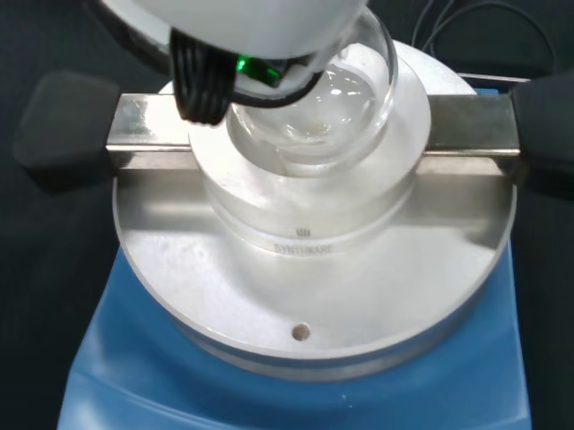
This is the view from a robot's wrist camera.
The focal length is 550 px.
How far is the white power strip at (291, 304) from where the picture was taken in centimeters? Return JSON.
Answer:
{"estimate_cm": null}
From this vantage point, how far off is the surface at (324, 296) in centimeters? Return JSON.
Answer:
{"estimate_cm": 17.3}
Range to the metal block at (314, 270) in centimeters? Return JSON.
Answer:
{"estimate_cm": 17.7}
